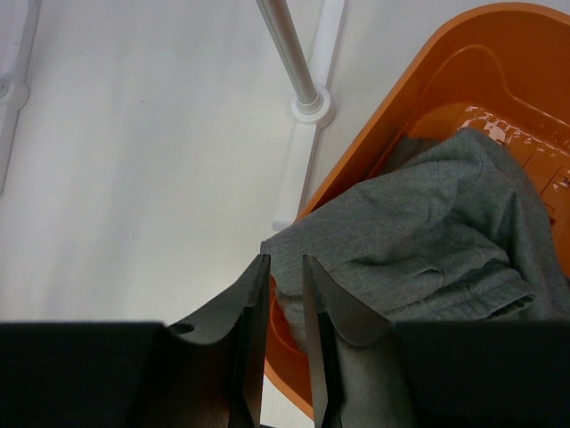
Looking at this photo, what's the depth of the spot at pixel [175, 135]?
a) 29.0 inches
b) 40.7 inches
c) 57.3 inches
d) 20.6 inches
d
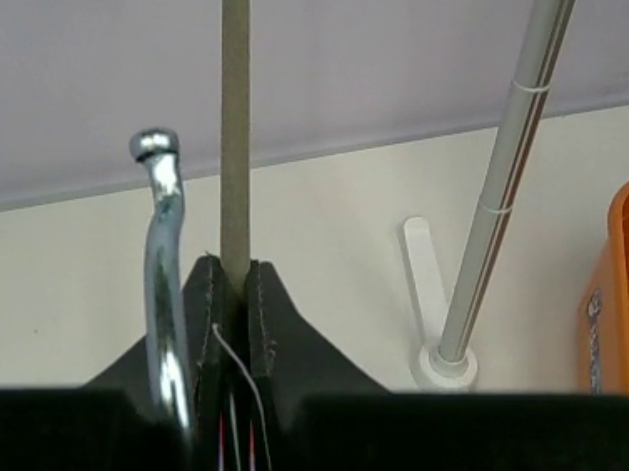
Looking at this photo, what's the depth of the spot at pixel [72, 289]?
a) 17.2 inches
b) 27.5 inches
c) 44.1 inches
b
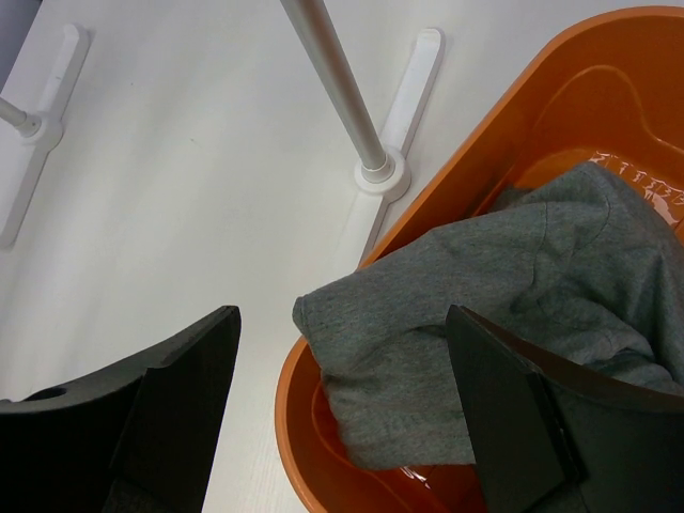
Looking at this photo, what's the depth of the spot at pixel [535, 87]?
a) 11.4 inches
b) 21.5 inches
a
